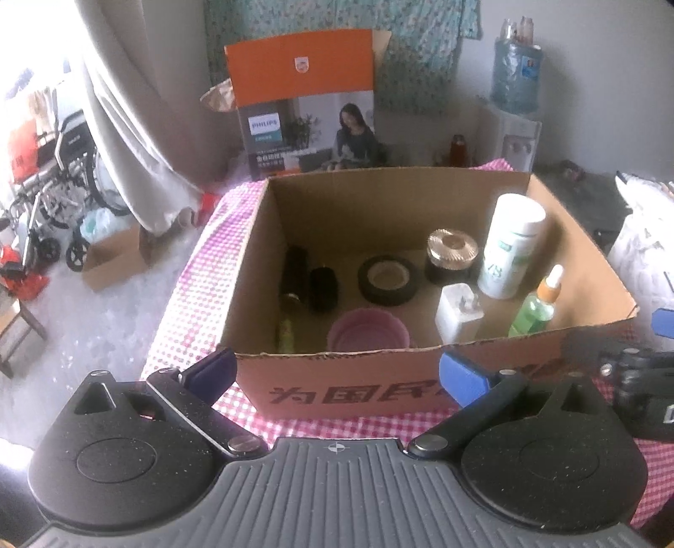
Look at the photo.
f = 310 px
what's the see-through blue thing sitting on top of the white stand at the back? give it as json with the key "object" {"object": "water cooler jug"}
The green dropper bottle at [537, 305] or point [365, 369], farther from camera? The green dropper bottle at [537, 305].
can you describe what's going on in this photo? an open cardboard box with a handful of small items in it sits on a pink and white checked cloth, with a dark gripper in the foreground. behind it there's an orange-topped philips box, a water dispenser and a patterned curtain. a wheelchair and a smaller box are off to the left on a grey floor.
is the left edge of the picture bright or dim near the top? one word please bright
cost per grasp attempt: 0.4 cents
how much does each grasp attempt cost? 0.4 cents
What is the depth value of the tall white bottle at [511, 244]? Approximately 10 inches.
